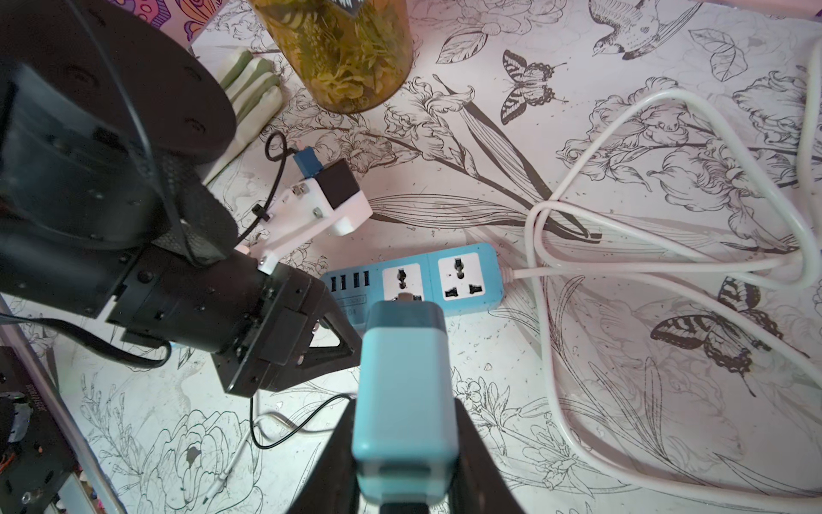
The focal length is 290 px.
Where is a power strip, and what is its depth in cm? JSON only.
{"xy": [452, 277], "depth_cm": 23.8}
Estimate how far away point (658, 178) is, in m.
0.258
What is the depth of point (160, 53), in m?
0.104
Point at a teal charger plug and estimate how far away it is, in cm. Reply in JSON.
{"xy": [403, 441], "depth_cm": 6.7}
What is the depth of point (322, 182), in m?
0.196
